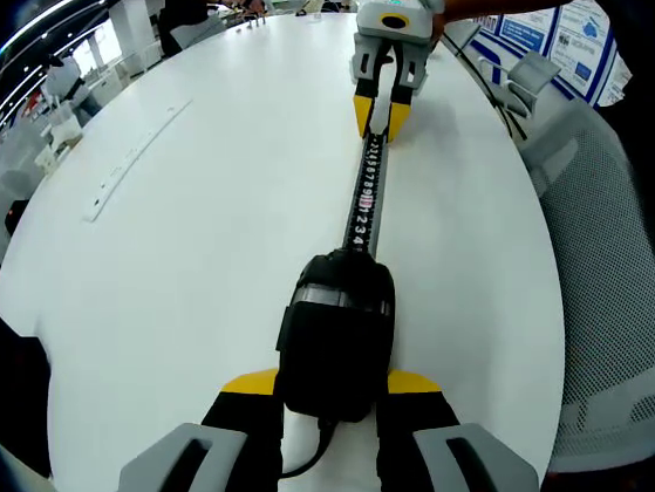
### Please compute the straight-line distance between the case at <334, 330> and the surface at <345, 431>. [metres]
About 0.109 m.

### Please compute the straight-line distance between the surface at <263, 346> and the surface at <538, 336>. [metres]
About 0.255 m.

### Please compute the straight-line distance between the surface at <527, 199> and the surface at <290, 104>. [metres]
About 0.368 m.

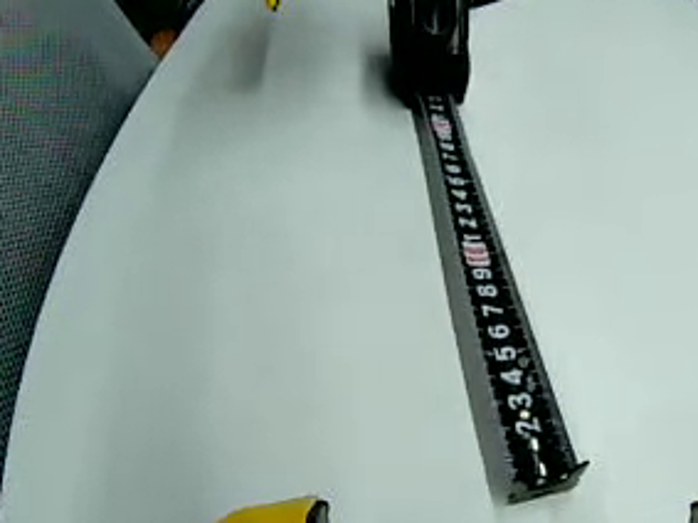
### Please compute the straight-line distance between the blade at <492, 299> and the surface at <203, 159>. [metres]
About 0.196 m.

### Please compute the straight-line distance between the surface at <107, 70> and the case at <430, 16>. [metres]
About 0.275 m.

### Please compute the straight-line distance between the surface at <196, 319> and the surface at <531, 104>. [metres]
About 0.228 m.

